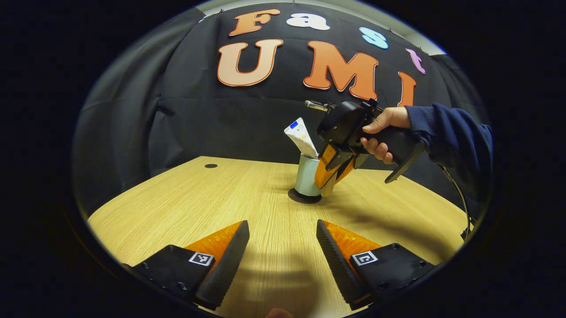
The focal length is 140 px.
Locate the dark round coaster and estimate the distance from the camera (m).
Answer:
(304, 197), 0.383 m

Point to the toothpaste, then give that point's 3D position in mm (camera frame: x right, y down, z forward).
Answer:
(300, 138), at (39, -60, 302)

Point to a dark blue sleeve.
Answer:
[449, 134]

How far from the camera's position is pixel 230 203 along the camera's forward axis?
0.320 meters

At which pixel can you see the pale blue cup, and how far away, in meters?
(306, 178), 0.347 meters

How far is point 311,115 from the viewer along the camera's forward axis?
0.602 m

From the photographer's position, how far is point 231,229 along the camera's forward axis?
4.82 inches

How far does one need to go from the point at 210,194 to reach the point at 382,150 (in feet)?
1.356

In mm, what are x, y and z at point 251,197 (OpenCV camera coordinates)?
(-84, 107, 364)

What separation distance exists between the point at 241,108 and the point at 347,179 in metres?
0.597

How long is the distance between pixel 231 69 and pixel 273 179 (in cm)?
61.4

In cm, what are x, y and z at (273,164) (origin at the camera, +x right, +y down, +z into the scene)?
(-4.7, 1.4, 67.0)

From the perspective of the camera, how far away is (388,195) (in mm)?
405

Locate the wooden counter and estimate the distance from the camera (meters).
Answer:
(247, 203), 0.331 meters

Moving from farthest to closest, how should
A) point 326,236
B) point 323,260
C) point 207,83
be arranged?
1. point 207,83
2. point 323,260
3. point 326,236

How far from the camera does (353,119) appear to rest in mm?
194

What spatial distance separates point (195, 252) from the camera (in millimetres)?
68

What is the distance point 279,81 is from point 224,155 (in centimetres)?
49.8

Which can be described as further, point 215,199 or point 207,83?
point 207,83

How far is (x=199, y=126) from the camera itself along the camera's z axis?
0.627 meters

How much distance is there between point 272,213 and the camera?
0.300 meters

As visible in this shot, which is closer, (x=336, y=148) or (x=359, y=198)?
(x=336, y=148)
